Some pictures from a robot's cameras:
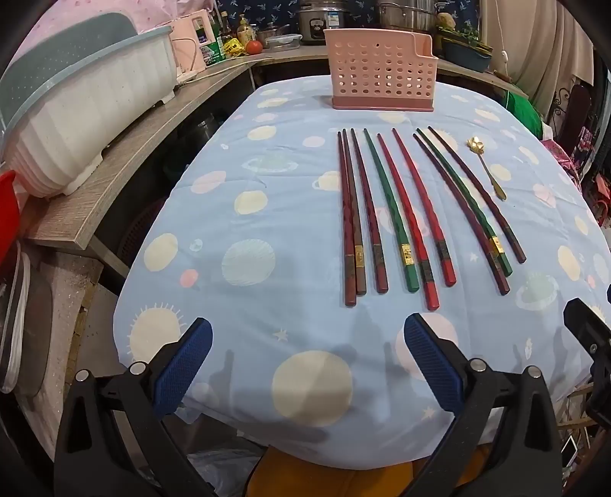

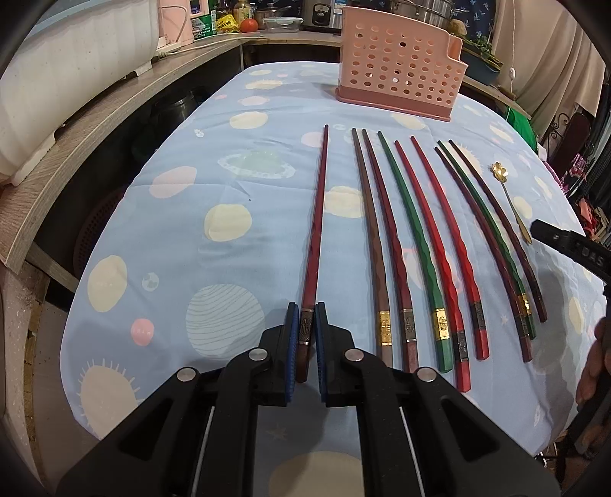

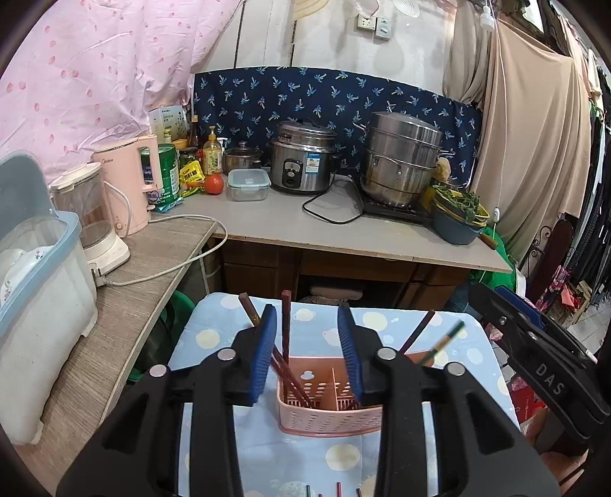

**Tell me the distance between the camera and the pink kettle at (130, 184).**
approximately 45.9 cm

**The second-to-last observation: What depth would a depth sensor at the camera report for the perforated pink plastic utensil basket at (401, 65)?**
approximately 22.3 cm

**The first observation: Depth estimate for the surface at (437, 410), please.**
approximately 10.8 cm

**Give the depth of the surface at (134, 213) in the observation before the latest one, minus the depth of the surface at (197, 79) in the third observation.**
-67.7 cm

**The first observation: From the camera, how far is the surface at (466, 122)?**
approximately 30.0 cm

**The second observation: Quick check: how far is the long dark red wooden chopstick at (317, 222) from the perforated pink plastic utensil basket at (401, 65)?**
approximately 26.1 cm

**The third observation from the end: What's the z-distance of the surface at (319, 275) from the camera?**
approximately 17.9 cm

